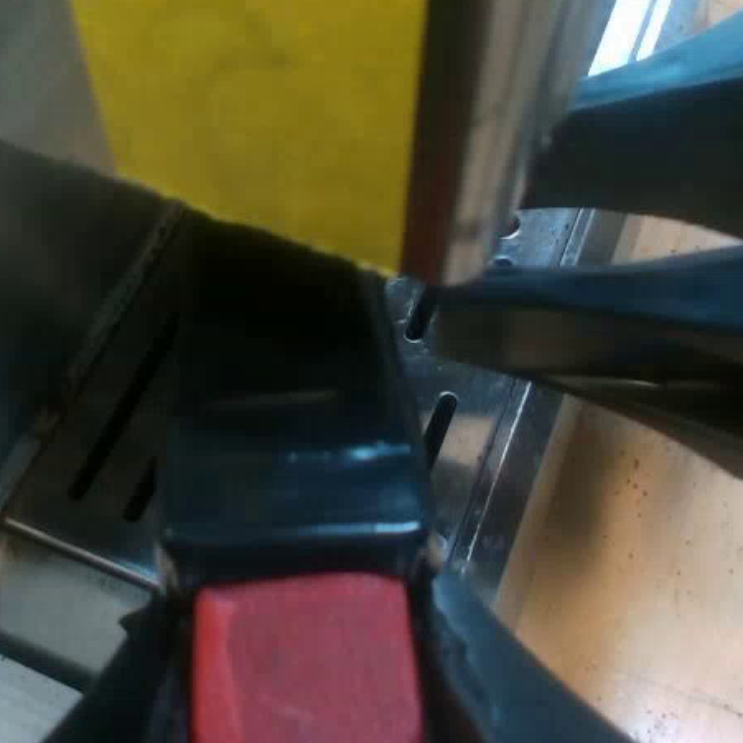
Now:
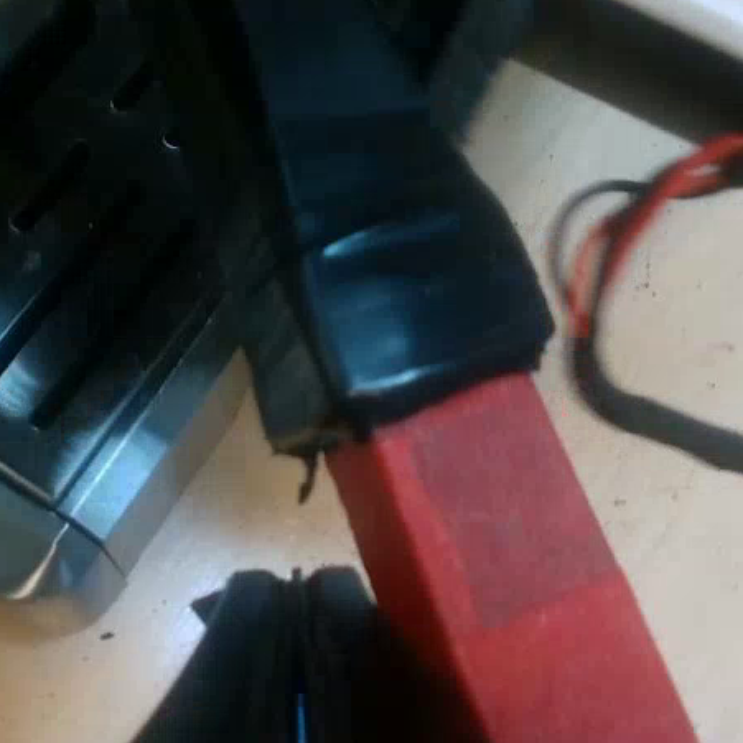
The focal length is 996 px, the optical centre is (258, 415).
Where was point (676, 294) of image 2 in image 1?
out of view
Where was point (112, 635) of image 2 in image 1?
out of view
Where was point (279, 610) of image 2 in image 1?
on the gripper
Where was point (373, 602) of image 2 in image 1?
on the gripper
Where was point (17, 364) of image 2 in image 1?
hidden
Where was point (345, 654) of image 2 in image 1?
on the gripper
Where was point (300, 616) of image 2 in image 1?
on the gripper
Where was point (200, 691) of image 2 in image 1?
on the gripper
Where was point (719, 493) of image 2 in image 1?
out of view
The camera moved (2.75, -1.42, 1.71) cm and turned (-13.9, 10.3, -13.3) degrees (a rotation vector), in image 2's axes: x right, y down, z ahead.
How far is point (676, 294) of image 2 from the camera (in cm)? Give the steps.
In image 1: out of view, so can't triangulate
Depth by eye ~ 33.0 cm
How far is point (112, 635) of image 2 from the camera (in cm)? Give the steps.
In image 1: out of view, so can't triangulate
Depth by eye ~ 27.1 cm
